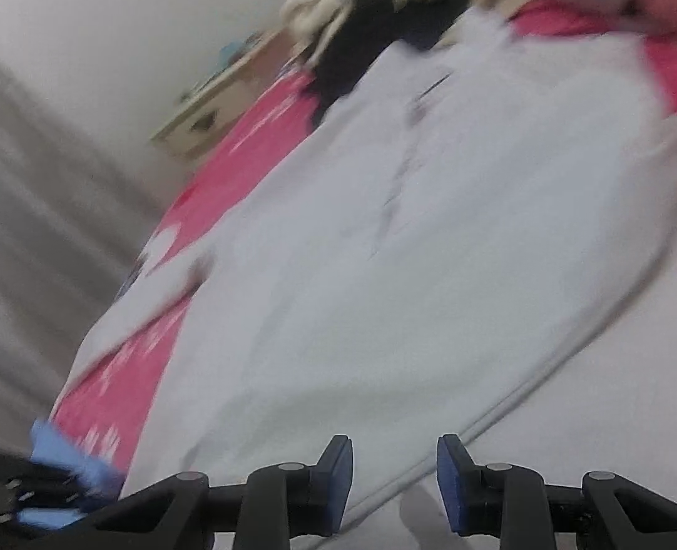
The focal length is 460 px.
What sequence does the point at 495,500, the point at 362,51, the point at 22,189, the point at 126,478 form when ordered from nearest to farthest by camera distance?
the point at 495,500, the point at 126,478, the point at 362,51, the point at 22,189

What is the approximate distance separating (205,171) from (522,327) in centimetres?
70.9

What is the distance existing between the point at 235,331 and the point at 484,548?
0.849 ft

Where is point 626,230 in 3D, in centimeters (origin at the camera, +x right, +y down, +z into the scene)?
(12.9, -2.4, 18.4)

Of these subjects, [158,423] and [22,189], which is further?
[22,189]

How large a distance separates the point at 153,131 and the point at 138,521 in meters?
1.76

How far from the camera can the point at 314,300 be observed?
0.31m

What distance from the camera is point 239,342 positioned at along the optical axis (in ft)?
1.14

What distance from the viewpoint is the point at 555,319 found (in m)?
0.18

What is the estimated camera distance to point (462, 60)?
424mm

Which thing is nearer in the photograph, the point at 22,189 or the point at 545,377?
the point at 545,377

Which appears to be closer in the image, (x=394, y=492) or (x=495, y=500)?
(x=495, y=500)

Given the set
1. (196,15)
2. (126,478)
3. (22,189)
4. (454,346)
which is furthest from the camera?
(196,15)

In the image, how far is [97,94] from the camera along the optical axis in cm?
144.0

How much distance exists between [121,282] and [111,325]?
966 millimetres

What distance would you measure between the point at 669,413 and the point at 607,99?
0.656 feet

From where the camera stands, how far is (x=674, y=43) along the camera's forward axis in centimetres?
26.9

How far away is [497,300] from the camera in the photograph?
0.692ft

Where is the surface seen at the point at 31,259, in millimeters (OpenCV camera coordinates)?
(-972, -79, 1251)

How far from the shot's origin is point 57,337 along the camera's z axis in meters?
1.27

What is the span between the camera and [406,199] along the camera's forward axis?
31.9 cm

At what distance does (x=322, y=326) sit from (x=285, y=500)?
0.21m

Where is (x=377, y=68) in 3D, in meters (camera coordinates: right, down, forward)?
(0.038, -0.233, 0.491)
